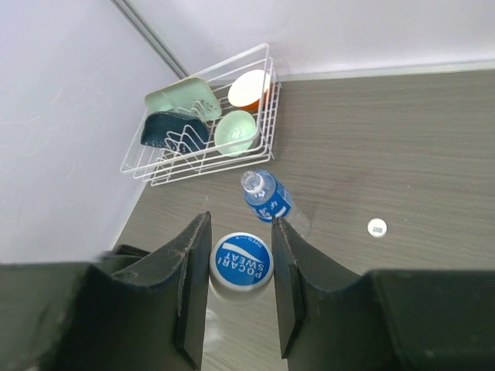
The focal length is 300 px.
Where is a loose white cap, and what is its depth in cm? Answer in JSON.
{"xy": [377, 227], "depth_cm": 52.5}
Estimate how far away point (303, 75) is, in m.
0.795
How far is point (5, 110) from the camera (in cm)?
64.7
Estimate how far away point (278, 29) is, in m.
0.717
